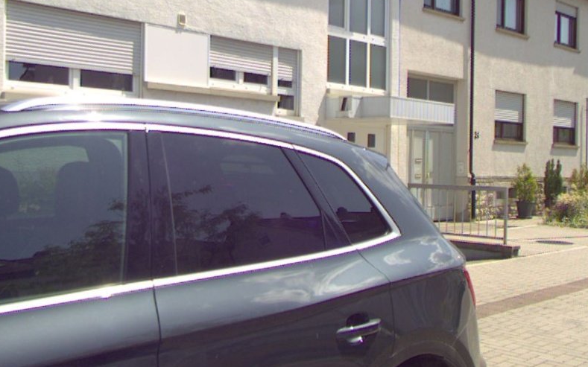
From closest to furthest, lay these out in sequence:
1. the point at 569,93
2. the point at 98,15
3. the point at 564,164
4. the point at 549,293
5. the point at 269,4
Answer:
the point at 549,293
the point at 98,15
the point at 269,4
the point at 564,164
the point at 569,93

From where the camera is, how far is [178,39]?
12095 mm

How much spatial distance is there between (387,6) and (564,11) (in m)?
9.33

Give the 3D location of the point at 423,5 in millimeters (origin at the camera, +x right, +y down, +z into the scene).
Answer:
(2941, -3998, 17703)

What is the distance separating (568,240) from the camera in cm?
1471

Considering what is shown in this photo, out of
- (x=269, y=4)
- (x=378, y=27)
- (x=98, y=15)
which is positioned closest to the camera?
(x=98, y=15)

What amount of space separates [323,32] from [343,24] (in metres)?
0.84

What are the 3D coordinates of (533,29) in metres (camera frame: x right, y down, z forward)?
(6.61, -4.21, 21.93)

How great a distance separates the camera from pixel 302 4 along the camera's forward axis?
47.4 feet

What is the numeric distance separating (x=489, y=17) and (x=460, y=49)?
1722 mm

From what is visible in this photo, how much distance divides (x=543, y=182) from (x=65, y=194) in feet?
72.0

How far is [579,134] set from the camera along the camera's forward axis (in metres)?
24.6

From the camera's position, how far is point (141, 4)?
37.7 ft

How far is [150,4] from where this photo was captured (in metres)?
11.6

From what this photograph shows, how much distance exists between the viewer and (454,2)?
19.4 m

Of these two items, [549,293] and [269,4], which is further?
[269,4]

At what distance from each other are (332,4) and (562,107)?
36.7ft

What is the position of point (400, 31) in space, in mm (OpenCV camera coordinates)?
(2322, -3277, 16984)

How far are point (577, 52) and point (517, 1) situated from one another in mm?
3294

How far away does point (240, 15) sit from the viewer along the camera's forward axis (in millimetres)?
13168

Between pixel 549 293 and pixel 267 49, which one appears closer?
pixel 549 293

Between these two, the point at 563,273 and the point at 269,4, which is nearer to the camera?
the point at 563,273

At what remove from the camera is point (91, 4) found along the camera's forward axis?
10.8 metres
